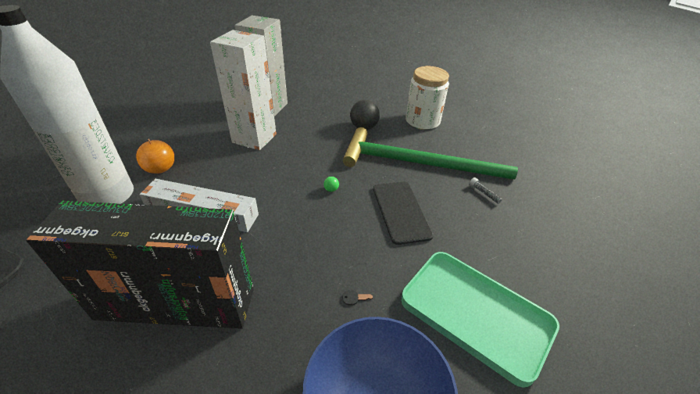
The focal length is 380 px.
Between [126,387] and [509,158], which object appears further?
[509,158]

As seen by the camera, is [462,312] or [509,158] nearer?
[462,312]

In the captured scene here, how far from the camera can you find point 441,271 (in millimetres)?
569

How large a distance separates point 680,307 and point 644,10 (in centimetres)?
166.1

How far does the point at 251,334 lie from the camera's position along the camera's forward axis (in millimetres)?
491

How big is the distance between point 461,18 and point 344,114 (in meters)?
0.883

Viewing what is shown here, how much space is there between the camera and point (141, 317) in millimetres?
488

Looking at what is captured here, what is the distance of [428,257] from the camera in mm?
592

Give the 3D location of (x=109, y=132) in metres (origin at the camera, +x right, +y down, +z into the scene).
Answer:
(-0.527, -0.141, 0.826)

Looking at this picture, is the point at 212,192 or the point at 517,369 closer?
the point at 517,369

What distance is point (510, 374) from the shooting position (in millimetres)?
448

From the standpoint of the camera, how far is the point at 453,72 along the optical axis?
3.628 ft

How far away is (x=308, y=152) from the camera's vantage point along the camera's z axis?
2.599ft

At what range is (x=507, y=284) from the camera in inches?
22.02

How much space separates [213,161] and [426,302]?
1.631 feet

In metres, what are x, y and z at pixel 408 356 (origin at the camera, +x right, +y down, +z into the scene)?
(0.071, 0.194, 0.456)

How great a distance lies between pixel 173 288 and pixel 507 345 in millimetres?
421

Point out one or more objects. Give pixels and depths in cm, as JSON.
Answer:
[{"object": "bolt", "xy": [484, 190], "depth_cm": 69.6}, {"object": "jar", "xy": [426, 97], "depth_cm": 80.9}, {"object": "box", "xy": [201, 199], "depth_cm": 61.8}, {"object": "hammer", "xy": [423, 158], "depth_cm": 75.4}]
